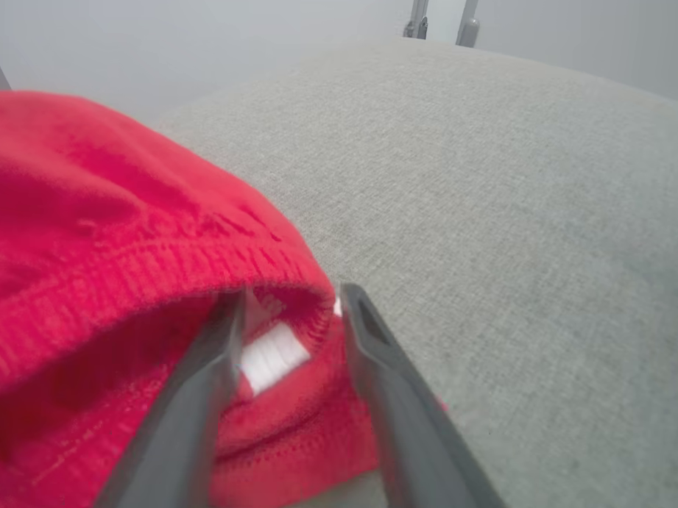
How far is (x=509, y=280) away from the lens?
0.174m

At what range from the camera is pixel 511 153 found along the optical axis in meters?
0.272

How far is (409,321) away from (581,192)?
172 millimetres

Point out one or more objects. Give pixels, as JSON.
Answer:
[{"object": "garment", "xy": [13, 267]}]

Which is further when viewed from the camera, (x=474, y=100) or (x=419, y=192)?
(x=474, y=100)

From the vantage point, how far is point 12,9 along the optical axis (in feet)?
1.210

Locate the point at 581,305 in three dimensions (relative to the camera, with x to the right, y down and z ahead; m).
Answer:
(0.109, 0.023, 0.171)

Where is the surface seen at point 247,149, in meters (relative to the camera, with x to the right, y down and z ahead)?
(-0.061, -0.070, 0.239)

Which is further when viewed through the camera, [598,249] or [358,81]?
[358,81]

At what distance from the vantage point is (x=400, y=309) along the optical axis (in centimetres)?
15.1

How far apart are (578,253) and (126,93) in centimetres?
60.4

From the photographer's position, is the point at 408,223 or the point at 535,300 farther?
the point at 408,223

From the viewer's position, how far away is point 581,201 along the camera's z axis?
0.236m

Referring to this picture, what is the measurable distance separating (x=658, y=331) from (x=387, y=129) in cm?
20.3

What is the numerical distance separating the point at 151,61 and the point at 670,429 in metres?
0.672

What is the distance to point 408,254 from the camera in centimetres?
17.7

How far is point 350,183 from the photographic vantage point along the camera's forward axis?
0.220 meters

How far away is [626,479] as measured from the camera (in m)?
0.120
